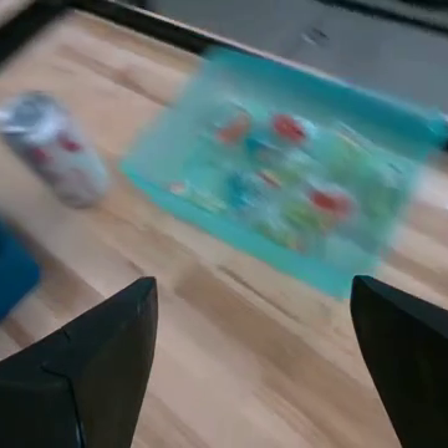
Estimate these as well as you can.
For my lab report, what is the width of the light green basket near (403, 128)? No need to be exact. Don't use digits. Twenty-six centimetres.
